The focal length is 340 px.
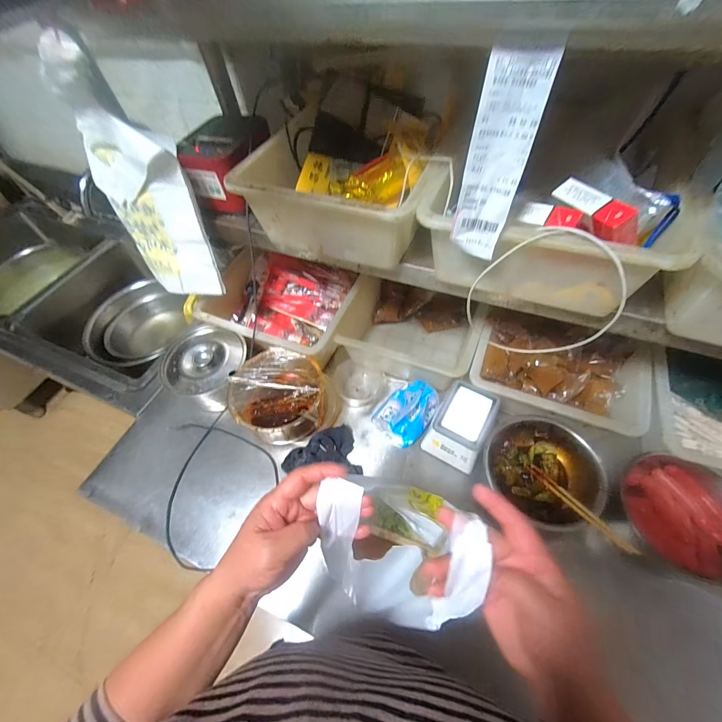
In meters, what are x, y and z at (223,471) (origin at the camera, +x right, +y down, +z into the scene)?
(-0.270, 0.217, 0.663)

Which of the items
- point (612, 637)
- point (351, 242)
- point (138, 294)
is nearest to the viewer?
point (351, 242)

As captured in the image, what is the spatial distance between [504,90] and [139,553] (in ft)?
6.150

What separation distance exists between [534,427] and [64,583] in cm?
207.8

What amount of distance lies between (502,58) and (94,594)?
6.382 feet

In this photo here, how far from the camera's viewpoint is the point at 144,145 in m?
0.493

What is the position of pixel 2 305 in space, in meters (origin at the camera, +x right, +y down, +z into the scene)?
(-1.366, -0.211, 1.286)

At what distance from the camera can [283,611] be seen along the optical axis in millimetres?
751

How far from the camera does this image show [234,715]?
9.23 inches

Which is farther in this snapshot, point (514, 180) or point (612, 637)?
point (612, 637)

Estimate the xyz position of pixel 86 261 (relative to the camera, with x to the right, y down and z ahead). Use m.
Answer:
(-0.951, -0.345, 1.169)

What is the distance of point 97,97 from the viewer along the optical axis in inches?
18.37

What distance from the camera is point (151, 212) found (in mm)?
585

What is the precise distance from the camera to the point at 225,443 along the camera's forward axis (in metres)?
0.699

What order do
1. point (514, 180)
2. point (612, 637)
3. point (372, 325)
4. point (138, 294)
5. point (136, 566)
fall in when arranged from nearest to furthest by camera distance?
point (514, 180) → point (612, 637) → point (372, 325) → point (138, 294) → point (136, 566)

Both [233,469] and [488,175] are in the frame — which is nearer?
[488,175]

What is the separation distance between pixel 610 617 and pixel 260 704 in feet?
1.964

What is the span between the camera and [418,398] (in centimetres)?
65.8

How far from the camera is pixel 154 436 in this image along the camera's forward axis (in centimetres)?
71.2

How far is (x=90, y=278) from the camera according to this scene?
1182 millimetres

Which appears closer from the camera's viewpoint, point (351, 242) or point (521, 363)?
point (351, 242)

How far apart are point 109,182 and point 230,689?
27.34 inches

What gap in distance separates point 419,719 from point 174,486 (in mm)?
575
